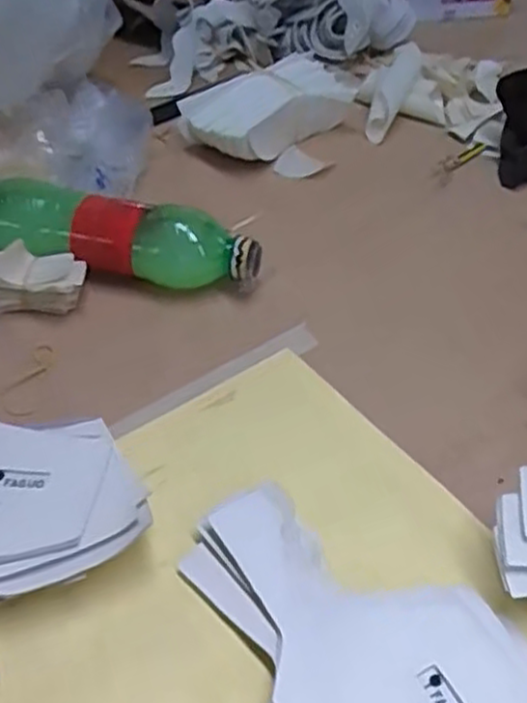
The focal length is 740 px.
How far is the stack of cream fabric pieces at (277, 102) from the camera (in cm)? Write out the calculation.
Endpoints: (193, 141), (340, 79)
True span ~ 14.9 cm
Apparent span = sqrt((340 - 193)**2 + (141 - 79)**2) = 160 px
Depth = focal length * true span / apparent span = 740 * 14.9 / 160 = 68.9 cm
